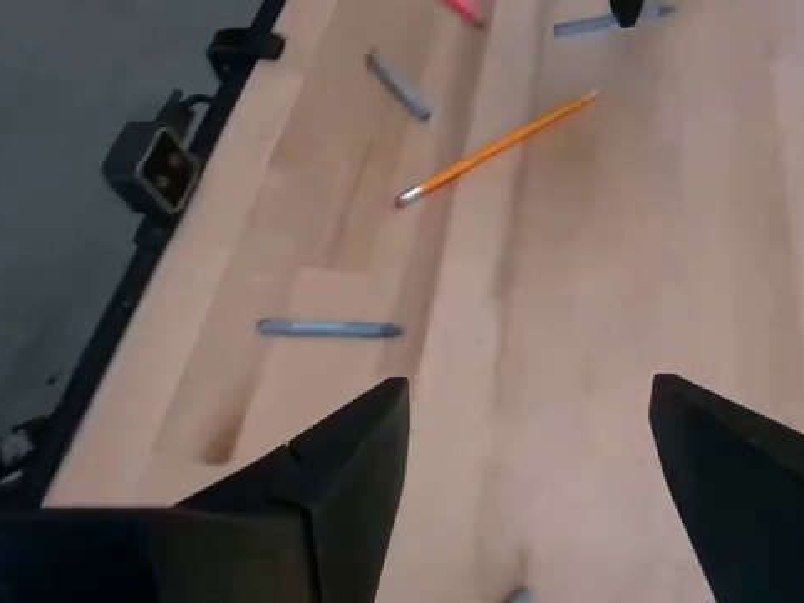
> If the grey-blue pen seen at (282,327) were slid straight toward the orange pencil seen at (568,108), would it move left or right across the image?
Right.
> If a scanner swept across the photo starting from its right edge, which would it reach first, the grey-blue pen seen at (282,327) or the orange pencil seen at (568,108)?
The orange pencil.
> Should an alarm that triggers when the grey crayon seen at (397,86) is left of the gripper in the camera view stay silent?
No.
